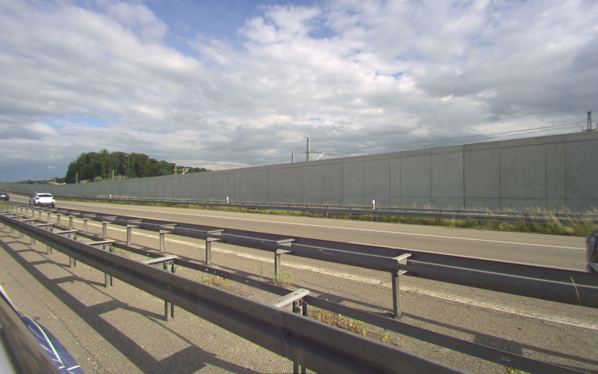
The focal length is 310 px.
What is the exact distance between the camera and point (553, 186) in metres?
18.7

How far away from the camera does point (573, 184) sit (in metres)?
18.1

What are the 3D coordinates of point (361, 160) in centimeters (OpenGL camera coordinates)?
(587, 216, -2716)

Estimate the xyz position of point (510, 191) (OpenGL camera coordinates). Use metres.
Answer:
(13.99, -0.33, -20.07)

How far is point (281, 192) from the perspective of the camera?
33545mm

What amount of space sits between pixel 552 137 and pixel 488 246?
14.2m

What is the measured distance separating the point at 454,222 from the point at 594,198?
801 cm

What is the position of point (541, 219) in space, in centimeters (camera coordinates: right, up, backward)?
(1153, -155, -1451)

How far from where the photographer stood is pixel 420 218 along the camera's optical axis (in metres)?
18.9

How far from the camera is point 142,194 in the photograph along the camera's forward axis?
174ft

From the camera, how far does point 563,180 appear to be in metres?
18.4

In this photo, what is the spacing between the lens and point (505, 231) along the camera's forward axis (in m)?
15.1

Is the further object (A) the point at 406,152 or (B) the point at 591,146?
(A) the point at 406,152

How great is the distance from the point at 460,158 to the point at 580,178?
6.40 m

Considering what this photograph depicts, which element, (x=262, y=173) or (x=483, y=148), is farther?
(x=262, y=173)

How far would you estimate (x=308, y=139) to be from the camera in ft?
190

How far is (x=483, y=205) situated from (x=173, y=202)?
1282 inches

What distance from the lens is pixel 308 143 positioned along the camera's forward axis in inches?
2283

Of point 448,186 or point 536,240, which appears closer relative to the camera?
point 536,240

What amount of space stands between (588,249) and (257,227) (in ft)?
38.8

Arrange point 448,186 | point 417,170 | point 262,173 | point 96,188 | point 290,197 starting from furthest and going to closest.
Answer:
1. point 96,188
2. point 262,173
3. point 290,197
4. point 417,170
5. point 448,186

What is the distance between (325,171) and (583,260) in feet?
75.1

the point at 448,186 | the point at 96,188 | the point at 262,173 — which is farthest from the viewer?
the point at 96,188
